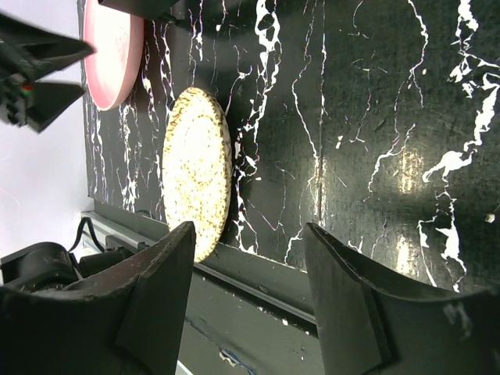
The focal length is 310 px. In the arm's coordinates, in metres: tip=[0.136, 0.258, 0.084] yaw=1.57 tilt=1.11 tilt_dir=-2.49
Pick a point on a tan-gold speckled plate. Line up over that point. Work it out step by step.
Tan-gold speckled plate: pixel (197, 148)
Spot straight below the gripper: (337, 215)
Error right in the image ≈ -0.153 m
Error up in the image ≈ 0.050 m
Image right, in the arm's axes = (cos(yaw), sin(yaw)) = (cos(1.57), sin(1.57)) = (0.001, 1.000)
Image up, in the arm's axes = (-sin(yaw), cos(yaw)) = (-1.000, 0.001)
Move = error right · image right + error up · image up = -0.153 · (0.001, 1.000) + 0.050 · (-1.000, 0.001) = (-0.050, -0.153) m
Target = tip + move = (0.136, 0.258) + (-0.050, -0.153) = (0.086, 0.105) m
Length of the move = √((-0.050)² + (-0.153)²) = 0.161 m
Lined up already (within 0.02 m)? 0.161 ≥ 0.02, so no
